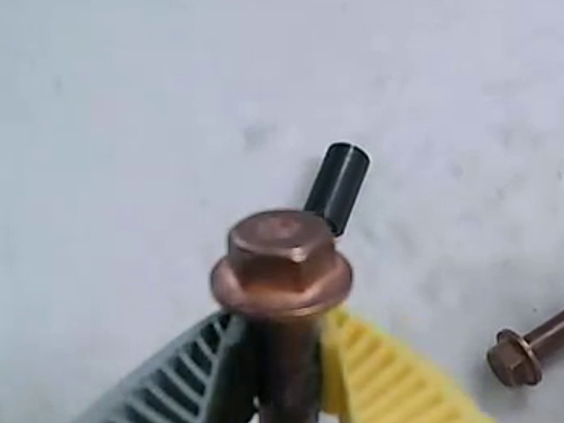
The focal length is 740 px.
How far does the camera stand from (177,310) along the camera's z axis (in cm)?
26.0

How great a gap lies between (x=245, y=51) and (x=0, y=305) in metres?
0.14

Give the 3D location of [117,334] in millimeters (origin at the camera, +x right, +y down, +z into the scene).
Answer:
(-57, 43, 259)

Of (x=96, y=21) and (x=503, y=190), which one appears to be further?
(x=96, y=21)

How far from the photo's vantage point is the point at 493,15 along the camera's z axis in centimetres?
30.4

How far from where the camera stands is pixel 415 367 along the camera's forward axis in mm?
109

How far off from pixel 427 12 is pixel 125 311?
17.3 cm

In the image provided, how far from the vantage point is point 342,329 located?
11.9cm

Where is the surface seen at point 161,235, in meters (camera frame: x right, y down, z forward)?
(-0.045, 0.009, 0.274)

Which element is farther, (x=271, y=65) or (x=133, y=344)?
(x=271, y=65)

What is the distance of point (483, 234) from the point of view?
26.0cm

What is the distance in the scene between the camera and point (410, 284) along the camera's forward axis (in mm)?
255

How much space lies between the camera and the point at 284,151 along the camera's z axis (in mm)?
285

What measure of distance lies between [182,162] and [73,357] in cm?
8.2

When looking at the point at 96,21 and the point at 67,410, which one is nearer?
the point at 67,410

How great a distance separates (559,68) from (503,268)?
9.1 centimetres

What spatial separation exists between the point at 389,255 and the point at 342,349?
149 mm

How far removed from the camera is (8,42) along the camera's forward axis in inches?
12.79

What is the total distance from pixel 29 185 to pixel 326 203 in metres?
0.12

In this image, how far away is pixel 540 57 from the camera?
11.50 inches

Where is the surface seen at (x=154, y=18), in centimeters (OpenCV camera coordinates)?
(-5.6, -8.4, 32.3)
